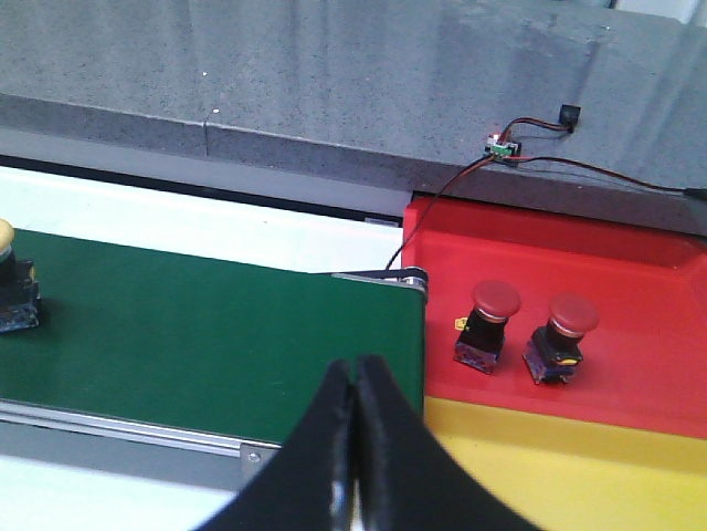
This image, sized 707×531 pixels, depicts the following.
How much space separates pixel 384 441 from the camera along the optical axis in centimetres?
8.0

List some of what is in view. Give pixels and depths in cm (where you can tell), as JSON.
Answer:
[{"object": "yellow tray", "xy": [552, 454], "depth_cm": 41.3}, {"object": "wire", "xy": [451, 180]}, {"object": "red tray", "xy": [619, 267], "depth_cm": 58.6}]

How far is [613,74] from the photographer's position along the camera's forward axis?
2.470 ft

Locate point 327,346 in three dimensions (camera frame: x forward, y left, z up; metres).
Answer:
(0.386, 0.016, -0.066)

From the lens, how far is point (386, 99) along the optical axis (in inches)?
24.72

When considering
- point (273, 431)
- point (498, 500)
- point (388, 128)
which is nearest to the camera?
point (498, 500)

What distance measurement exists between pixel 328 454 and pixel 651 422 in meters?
0.412

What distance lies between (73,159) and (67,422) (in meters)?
0.368

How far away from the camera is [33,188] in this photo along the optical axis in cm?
59.5

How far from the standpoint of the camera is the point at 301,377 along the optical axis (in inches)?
14.37

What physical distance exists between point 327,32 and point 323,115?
0.787 ft

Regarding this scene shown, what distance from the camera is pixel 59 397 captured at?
0.338 meters

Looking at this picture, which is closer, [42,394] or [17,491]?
[42,394]

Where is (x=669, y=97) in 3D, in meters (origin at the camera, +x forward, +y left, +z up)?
(0.713, -0.416, 0.201)

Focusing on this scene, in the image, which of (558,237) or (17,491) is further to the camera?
(558,237)

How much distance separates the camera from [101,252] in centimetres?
43.2

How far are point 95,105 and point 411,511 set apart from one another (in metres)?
0.580

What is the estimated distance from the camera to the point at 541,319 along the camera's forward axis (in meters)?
0.520
